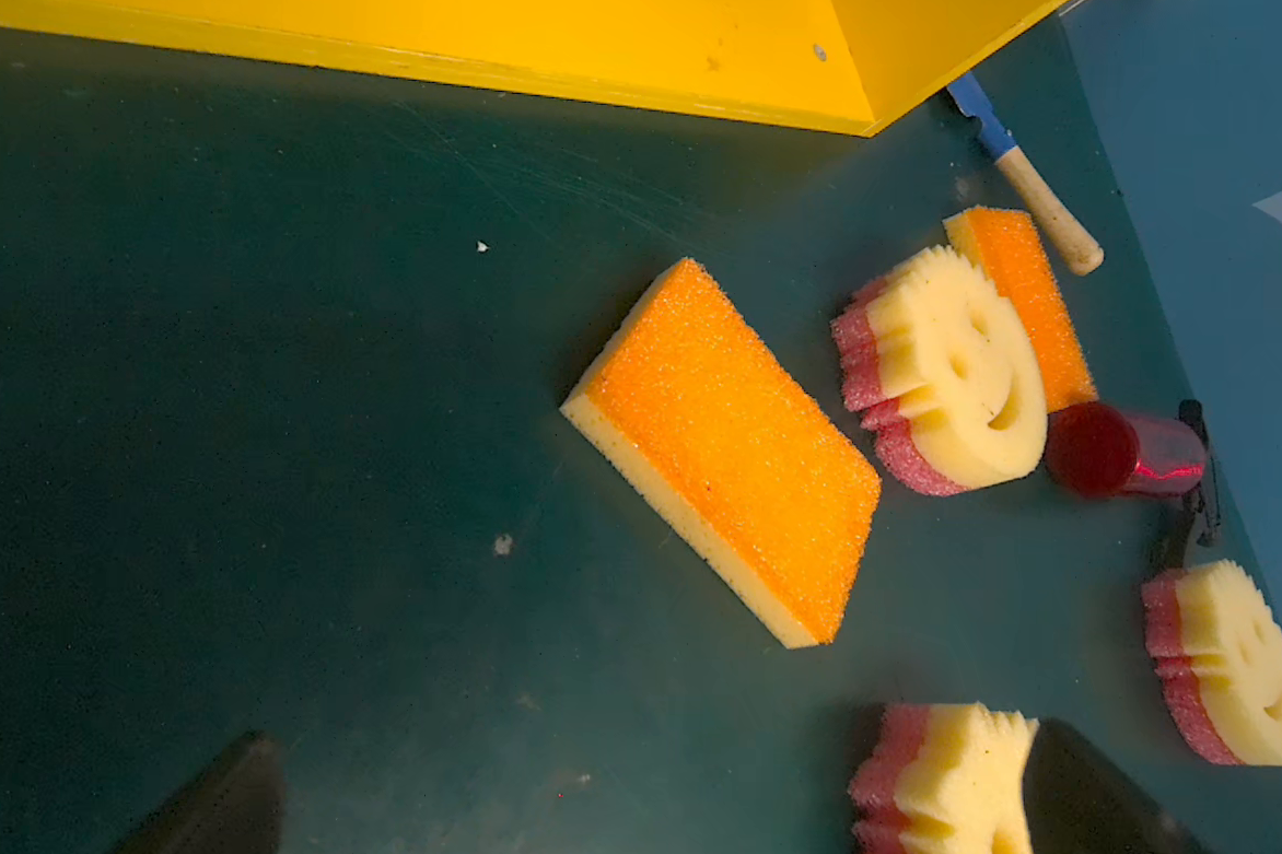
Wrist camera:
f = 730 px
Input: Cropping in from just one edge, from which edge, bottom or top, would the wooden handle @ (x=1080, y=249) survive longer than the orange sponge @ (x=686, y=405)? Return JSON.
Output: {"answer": "bottom"}
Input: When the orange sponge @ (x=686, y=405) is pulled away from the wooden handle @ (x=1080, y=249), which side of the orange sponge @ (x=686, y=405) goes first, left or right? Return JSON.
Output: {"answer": "left"}
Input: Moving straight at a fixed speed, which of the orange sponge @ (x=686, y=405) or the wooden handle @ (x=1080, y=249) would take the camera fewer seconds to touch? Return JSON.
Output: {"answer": "the orange sponge"}
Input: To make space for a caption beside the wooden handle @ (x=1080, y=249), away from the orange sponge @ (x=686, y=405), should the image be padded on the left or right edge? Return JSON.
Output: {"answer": "right"}
